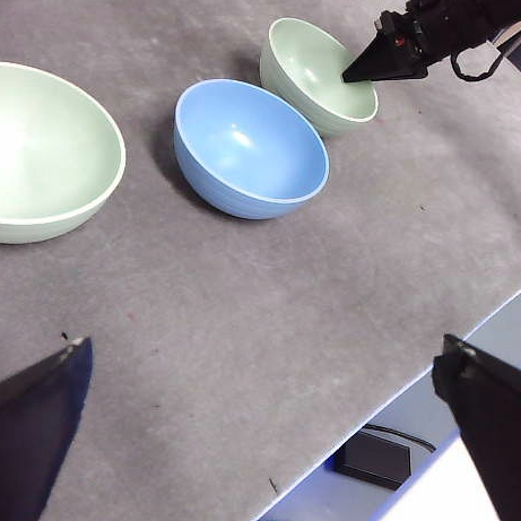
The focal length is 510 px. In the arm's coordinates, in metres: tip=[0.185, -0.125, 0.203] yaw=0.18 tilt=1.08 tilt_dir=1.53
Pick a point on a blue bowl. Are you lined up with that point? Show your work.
Blue bowl: at (250, 148)
Spot straight below the gripper: (126, 520)
Gap right in the image ~ 0.059 m
Gap up in the image ~ 0.317 m
Image right, in the arm's axes = (cos(yaw), sin(yaw)) = (cos(0.18), sin(0.18)) = (0.984, 0.179)
Image up, in the arm's axes = (-sin(yaw), cos(yaw)) = (-0.179, 0.984)
Move = gap right * image right + gap up * image up = 0.059 * (0.984, 0.179) + 0.317 * (-0.179, 0.984) = (0.001, 0.322) m
Target = tip + move = (0.185, -0.125) + (0.001, 0.322) = (0.186, 0.197) m
Length of the move = sqrt(0.001**2 + 0.322**2) = 0.322 m
Lined up (within 0.02 m)? 0.322 >= 0.02, so no
